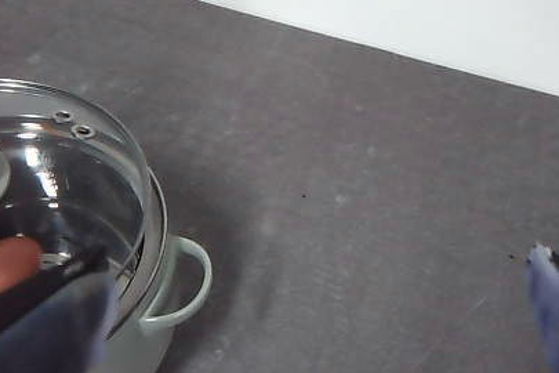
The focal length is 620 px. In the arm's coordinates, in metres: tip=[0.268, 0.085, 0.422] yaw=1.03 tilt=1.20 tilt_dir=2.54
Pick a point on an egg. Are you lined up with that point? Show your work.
Egg: pixel (3, 268)
Where the gripper would land, going straight down: below the image
Error right in the image ≈ -0.170 m
Error up in the image ≈ 0.169 m
Image right, in the arm's axes = (cos(yaw), sin(yaw)) = (cos(1.03), sin(1.03)) = (0.515, 0.857)
Image up, in the arm's axes = (-sin(yaw), cos(yaw)) = (-0.857, 0.515)
Move = error right * image right + error up * image up = -0.170 * (0.515, 0.857) + 0.169 * (-0.857, 0.515) = (-0.232, -0.059) m
Goal = tip + move = (0.268, 0.085) + (-0.232, -0.059) = (0.036, 0.026) m
Length of the move = sqrt((-0.232)^2 + (-0.059)^2) = 0.239 m
Lined up (within 0.02 m)? 0.239 >= 0.02, so no
